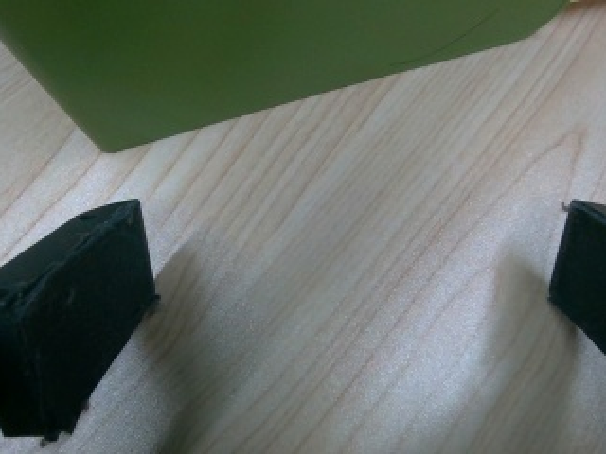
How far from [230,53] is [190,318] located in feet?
0.203

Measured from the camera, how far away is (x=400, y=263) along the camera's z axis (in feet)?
0.326

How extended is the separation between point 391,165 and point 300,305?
0.146 ft

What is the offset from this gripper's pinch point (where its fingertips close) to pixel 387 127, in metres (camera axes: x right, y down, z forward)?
(0.009, -0.030, 0.003)

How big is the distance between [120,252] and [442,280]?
70 millimetres

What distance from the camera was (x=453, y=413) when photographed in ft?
0.285

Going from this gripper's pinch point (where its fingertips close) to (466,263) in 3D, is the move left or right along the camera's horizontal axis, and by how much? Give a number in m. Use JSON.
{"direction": "right", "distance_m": 0.025}

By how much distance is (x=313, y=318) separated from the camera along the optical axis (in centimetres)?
9.5

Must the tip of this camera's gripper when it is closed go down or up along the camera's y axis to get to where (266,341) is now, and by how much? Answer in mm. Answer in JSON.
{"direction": "down", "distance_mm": 24}

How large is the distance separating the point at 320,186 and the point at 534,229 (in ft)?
0.183

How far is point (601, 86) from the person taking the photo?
0.118 metres

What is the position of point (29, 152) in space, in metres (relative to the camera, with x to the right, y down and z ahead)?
(-0.074, -0.020, 0.115)

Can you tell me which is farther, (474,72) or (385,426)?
(474,72)

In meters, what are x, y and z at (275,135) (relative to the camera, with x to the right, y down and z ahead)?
(-0.007, -0.025, 0.114)

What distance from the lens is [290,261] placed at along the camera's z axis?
0.101 m

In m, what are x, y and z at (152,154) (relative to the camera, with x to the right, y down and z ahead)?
(-0.041, -0.020, 0.113)

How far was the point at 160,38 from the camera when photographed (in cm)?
8.6

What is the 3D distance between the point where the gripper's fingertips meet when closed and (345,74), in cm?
4.5

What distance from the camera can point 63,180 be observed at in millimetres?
111

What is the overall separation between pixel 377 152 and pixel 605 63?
3.10 inches

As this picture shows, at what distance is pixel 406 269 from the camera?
0.324 ft

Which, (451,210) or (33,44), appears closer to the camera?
(33,44)

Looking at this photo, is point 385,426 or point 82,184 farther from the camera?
point 82,184

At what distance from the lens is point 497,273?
0.320 ft

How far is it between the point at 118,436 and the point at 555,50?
0.157m
